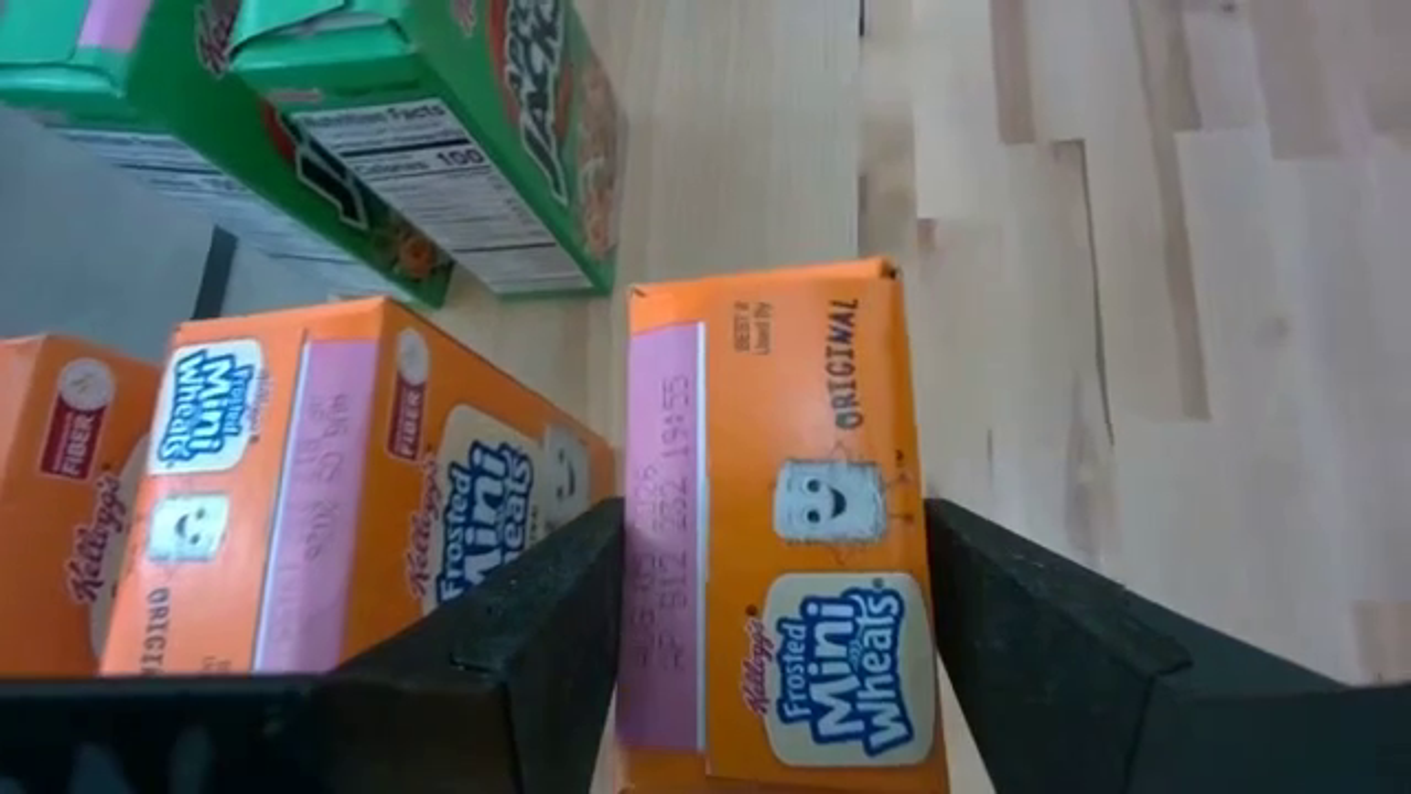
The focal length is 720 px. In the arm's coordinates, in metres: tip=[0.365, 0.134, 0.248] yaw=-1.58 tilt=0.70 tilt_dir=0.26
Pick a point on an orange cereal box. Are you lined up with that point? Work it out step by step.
Orange cereal box: pixel (76, 389)
Where the gripper would land if lowered straight down: (777, 528)
Offset right in the picture ≈ -0.132 m
Offset up in the picture ≈ 0.030 m
Picture right, in the arm's axes = (cos(yaw), sin(yaw)) = (cos(-1.58), sin(-1.58)) = (-0.009, -1.000)
Picture up, in the arm's axes = (-sin(yaw), cos(yaw)) = (1.000, -0.009)
Move = offset right × picture right + offset up × picture up = -0.132 × (-0.009, -1.000) + 0.030 × (1.000, -0.009) = (0.031, 0.132) m
Goal = tip + move = (0.365, 0.134) + (0.031, 0.132) = (0.396, 0.266) m
Distance to move = √(0.031² + 0.132²) = 0.136 m
Lined up (within 0.02 m)? 0.136 ≥ 0.02, so no
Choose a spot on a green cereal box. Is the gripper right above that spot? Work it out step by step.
Green cereal box: pixel (448, 89)
Where the gripper would land if lowered straight down: (777, 528)
Offset right in the picture ≈ -0.064 m
Offset up in the picture ≈ 0.091 m
Picture right, in the arm's axes = (cos(yaw), sin(yaw)) = (cos(-1.58), sin(-1.58)) = (-0.009, -1.000)
Picture up, in the arm's axes = (-sin(yaw), cos(yaw)) = (1.000, -0.009)
Move = offset right × picture right + offset up × picture up = -0.064 × (-0.009, -1.000) + 0.091 × (1.000, -0.009) = (0.092, 0.063) m
Goal = tip + move = (0.365, 0.134) + (0.092, 0.063) = (0.457, 0.197) m
Distance to move = √(0.092² + 0.063²) = 0.112 m
Lined up (within 0.02 m)? 0.112 ≥ 0.02, so no
